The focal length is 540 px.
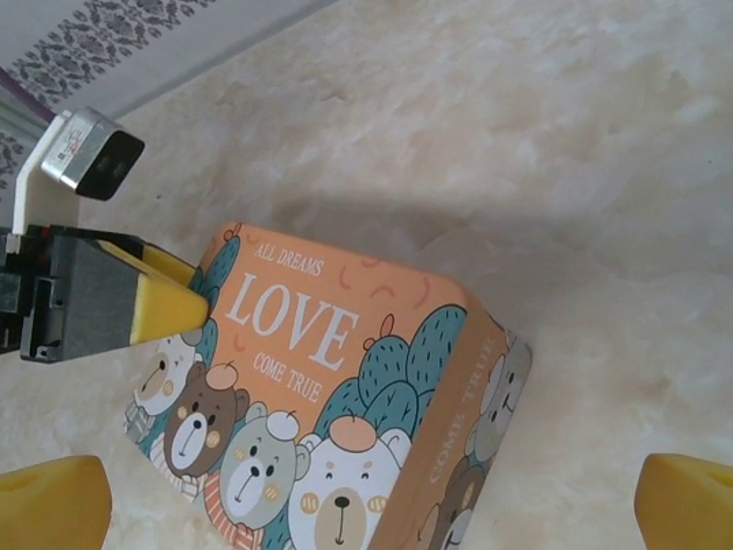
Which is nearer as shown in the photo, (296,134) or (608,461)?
(608,461)

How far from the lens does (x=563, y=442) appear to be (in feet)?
0.729

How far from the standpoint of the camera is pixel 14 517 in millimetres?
70

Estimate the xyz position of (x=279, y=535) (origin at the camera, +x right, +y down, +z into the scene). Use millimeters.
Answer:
(-33, 97, 199)

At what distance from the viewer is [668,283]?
222 mm

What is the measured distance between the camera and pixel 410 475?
18.6 centimetres

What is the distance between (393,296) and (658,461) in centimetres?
13.1

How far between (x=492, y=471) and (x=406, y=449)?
0.070 m

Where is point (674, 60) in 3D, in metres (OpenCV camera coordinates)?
(0.151, -0.105, 0.260)

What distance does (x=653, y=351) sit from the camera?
0.216 meters

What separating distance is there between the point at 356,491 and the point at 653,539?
4.57 inches

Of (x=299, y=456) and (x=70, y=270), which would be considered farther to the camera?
(x=70, y=270)

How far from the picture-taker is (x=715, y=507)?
0.242ft

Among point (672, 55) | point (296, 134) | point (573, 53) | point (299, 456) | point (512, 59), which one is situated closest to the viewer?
point (299, 456)

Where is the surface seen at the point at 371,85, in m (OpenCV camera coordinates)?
(0.004, -0.139, 0.395)

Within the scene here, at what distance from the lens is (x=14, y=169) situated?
76.2 cm

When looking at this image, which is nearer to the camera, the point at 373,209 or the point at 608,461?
the point at 608,461

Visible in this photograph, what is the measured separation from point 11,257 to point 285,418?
0.158 metres

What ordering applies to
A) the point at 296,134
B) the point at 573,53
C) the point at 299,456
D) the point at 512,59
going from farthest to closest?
the point at 296,134 → the point at 512,59 → the point at 573,53 → the point at 299,456

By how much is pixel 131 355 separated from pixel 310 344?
0.280 meters

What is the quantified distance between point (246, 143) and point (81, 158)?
0.205 meters

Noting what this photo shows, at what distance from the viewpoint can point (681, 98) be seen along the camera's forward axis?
250mm

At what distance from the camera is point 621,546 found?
19.6 centimetres
